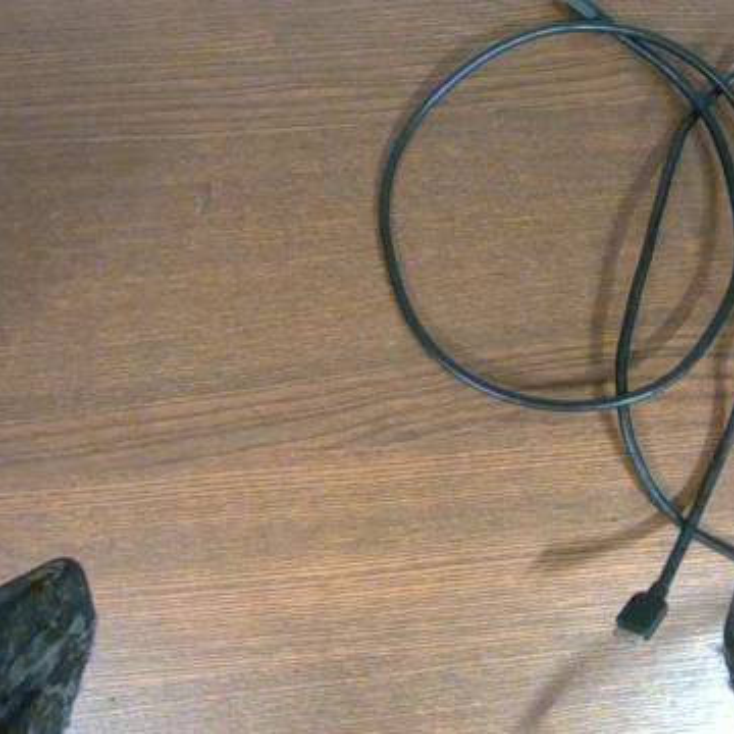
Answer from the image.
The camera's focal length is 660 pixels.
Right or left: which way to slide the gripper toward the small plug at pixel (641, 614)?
right
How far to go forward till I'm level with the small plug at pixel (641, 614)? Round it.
6 inches
